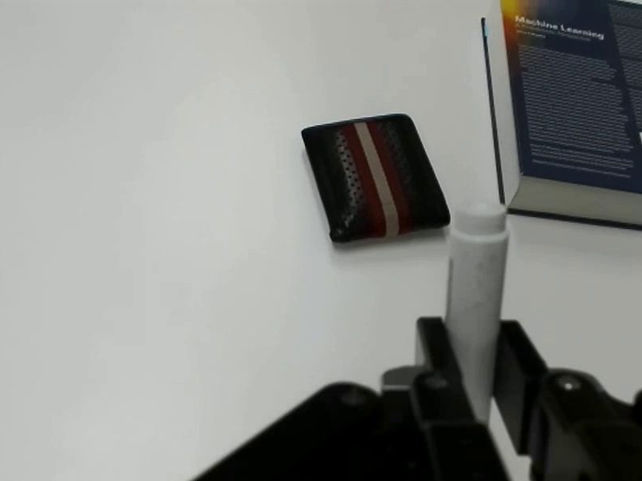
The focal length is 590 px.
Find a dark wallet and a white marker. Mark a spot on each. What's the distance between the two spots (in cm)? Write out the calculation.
Dark wallet: at (379, 189), depth ≈ 42.4 cm
White marker: at (479, 234), depth ≈ 15.1 cm
Gap across the image ≈ 6.2 cm
Depth gap = 42.4 - 15.1 = 27.3 cm
Distance = √(gap across the image² + depth gap²) = √(6.2² + 27.3²) = 28.0 cm
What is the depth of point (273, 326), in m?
0.388
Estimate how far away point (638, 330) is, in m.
0.437
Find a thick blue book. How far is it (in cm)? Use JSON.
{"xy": [624, 154], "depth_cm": 46.1}
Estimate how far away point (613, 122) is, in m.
0.478
